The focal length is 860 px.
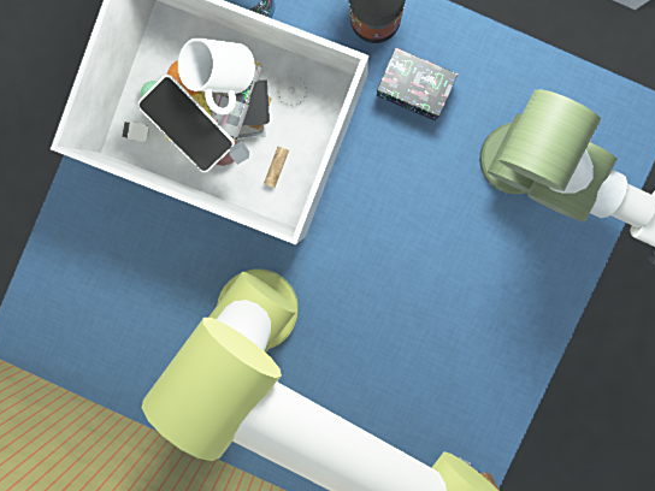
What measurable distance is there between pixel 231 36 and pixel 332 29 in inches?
6.95

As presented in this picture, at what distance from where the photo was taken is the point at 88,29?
2.272 m

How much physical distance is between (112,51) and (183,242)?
35.2 centimetres

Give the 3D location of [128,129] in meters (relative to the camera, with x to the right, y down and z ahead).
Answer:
(-0.349, -0.204, 1.498)

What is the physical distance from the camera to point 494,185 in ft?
4.801

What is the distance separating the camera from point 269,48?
1489 millimetres

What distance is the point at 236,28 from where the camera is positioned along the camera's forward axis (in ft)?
4.783

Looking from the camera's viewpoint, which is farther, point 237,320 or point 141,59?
point 141,59

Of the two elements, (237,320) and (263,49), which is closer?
(237,320)

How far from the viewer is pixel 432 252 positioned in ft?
4.929

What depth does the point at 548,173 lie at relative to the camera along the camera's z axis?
1078 millimetres

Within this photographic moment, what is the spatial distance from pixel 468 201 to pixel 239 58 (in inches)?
18.75

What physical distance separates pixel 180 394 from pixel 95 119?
67.0 cm

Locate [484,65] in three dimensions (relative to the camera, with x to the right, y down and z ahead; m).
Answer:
(0.270, -0.310, 1.478)

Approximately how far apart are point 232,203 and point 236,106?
0.205 meters

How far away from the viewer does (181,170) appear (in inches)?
59.39

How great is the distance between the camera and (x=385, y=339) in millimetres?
1516

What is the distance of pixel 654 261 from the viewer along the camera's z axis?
1.326m

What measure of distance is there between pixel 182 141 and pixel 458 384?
2.085 feet

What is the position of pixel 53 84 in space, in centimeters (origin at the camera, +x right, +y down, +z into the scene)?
(-73.3, -43.0, 228.5)
